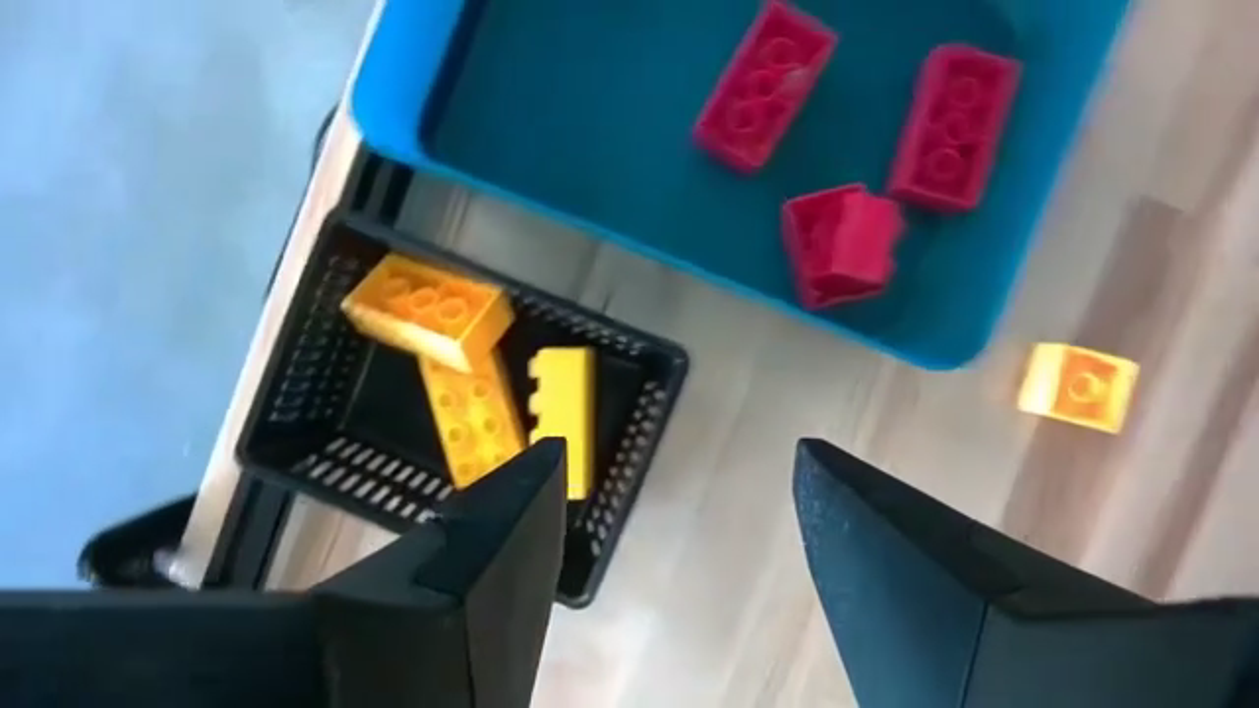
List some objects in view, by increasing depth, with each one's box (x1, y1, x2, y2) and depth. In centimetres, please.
- red toy brick: [783, 185, 903, 309], 25.2 cm
- yellow toy brick: [340, 254, 513, 372], 26.6 cm
- yellow toy brick: [529, 348, 596, 500], 27.2 cm
- yellow toy brick: [1017, 344, 1139, 433], 28.0 cm
- red toy brick: [889, 45, 1021, 212], 28.2 cm
- yellow toy brick: [419, 352, 523, 490], 28.3 cm
- red toy brick: [694, 0, 838, 173], 28.4 cm
- blue plastic bin: [352, 0, 1127, 370], 29.8 cm
- black plastic basket: [238, 216, 689, 608], 30.0 cm

